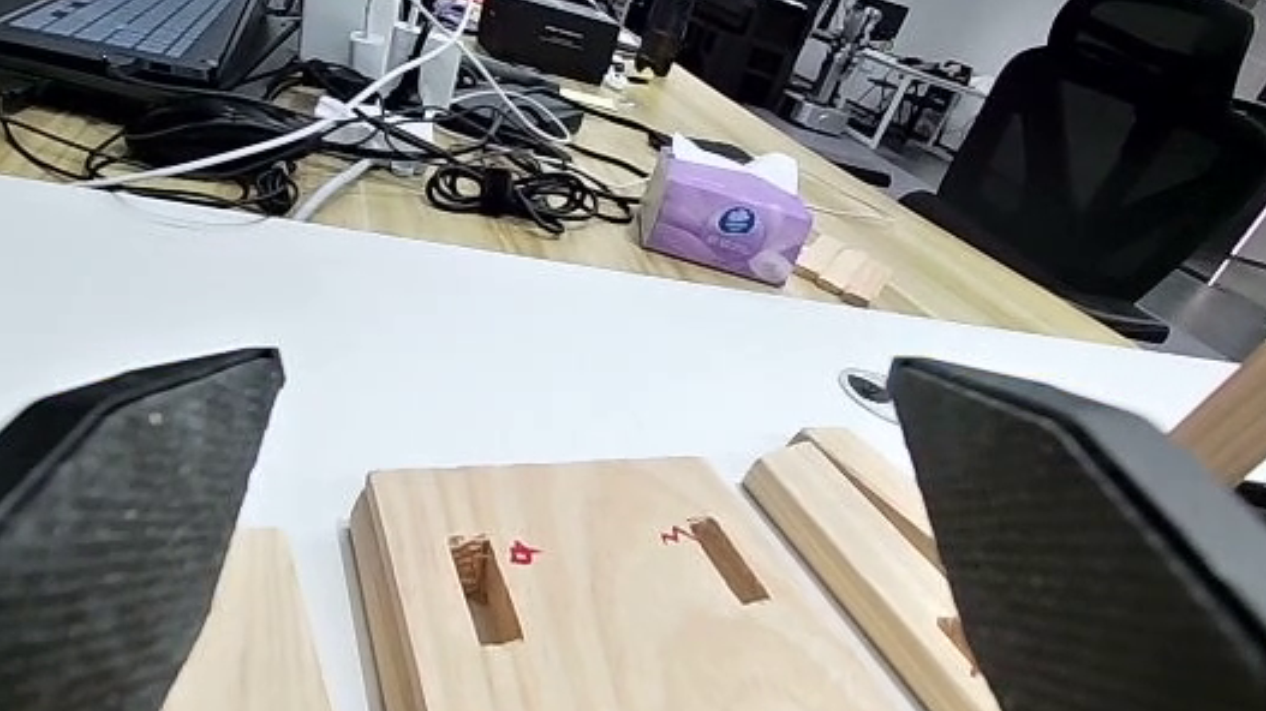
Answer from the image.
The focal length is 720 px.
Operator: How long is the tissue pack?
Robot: ~13 cm.
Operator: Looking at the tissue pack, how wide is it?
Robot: ~9 cm.
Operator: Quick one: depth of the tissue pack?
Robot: ~57 cm.
